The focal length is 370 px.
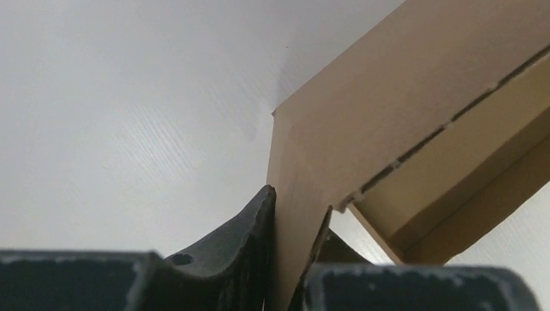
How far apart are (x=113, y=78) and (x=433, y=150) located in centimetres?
31.0

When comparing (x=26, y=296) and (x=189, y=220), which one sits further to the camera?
(x=189, y=220)

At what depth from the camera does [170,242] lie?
358 mm

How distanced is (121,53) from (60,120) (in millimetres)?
86

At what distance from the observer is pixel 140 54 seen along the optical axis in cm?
34.8

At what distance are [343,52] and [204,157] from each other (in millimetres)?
163

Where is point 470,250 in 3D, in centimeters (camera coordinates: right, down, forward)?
(18.9, 9.2, 34.1)

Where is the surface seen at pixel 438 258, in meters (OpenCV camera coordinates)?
(0.144, 0.090, 0.312)

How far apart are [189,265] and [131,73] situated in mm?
319

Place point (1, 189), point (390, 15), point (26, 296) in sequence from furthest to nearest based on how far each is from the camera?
point (1, 189), point (390, 15), point (26, 296)

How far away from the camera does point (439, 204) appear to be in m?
0.341

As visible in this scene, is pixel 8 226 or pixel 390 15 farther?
pixel 8 226

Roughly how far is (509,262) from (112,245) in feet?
1.264

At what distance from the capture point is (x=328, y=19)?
13.22 inches

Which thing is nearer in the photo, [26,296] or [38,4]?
[26,296]

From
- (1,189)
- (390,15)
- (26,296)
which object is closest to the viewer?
(26,296)

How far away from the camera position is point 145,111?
0.351 meters

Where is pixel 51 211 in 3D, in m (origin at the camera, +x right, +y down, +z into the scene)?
(-0.215, 0.054, 0.363)

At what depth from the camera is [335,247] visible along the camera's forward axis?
0.285ft

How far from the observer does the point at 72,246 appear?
0.364 metres

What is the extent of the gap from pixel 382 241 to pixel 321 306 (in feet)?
1.063

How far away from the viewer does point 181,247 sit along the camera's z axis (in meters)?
0.358

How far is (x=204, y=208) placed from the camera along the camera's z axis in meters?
0.354
